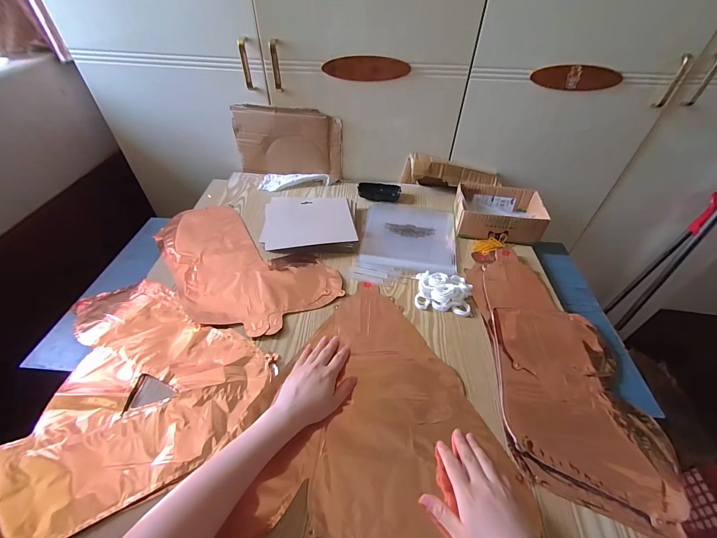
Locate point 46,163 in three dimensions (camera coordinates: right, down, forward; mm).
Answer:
(-873, -294, 888)

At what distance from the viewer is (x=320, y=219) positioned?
73.9 centimetres

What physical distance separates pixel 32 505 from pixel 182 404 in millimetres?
172

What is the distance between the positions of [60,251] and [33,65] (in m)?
0.493

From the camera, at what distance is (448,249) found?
0.707 m

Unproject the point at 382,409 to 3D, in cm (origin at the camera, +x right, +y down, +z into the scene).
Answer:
(3.5, 20.3, 45.8)

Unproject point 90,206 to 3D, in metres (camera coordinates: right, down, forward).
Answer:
(-0.854, -0.198, 1.012)

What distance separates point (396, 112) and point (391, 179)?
176mm

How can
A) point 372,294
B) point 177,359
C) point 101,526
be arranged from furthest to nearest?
1. point 372,294
2. point 177,359
3. point 101,526

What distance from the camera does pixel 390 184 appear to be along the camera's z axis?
87.2 cm

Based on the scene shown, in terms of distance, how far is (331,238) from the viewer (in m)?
0.703

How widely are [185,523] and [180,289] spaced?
403mm

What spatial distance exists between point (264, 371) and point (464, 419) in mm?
302

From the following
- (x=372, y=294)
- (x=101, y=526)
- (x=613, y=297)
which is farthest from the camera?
(x=613, y=297)

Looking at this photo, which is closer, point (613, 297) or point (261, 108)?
point (261, 108)

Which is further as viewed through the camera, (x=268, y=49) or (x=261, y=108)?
(x=261, y=108)

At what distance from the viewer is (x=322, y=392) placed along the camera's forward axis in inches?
17.17

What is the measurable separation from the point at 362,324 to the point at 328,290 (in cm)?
10.0

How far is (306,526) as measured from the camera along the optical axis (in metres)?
0.362

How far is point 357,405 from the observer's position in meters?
0.464

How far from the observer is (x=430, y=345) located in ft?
1.752

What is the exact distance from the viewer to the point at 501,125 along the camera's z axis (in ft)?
2.620

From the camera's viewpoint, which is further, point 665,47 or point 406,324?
point 665,47
